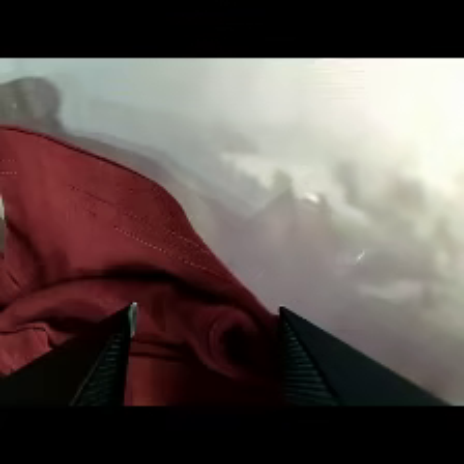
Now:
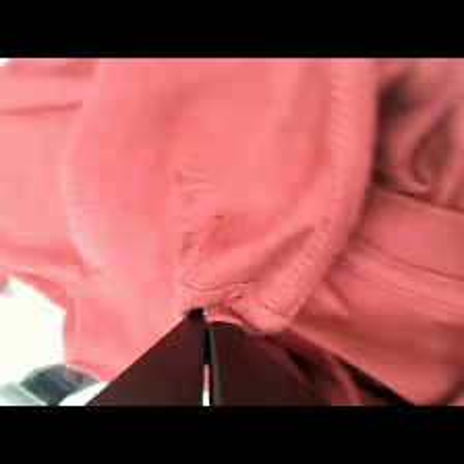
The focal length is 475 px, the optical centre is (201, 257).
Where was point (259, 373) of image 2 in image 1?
on the gripper
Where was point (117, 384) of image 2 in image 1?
on the gripper
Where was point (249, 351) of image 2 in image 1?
on the gripper
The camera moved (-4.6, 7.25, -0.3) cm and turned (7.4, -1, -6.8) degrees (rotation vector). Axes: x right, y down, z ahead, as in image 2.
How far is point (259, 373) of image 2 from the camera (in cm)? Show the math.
Match in image 1: it moves with the camera, so can't triangulate
Depth ≈ 13.6 cm
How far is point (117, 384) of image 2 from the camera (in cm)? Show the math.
Match in image 1: it moves with the camera, so can't triangulate
Depth ≈ 12.8 cm
